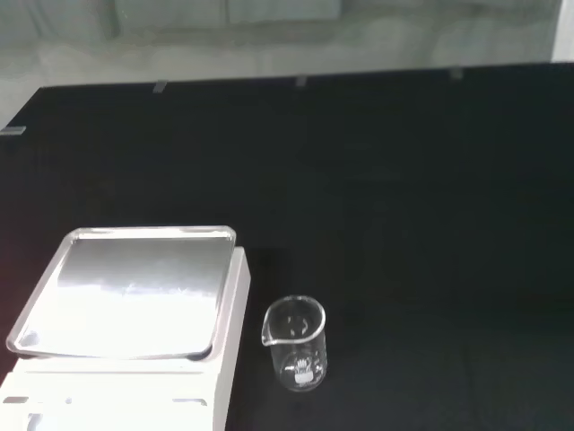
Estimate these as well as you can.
Where along the depth axis is the surface at 303,240, counting from the camera?
approximately 658 millimetres
Let me check the distance from the surface at 22,153 to the surface at 556,374.
approximately 791 millimetres
Check whether the camera can see a scale. True or false?
true
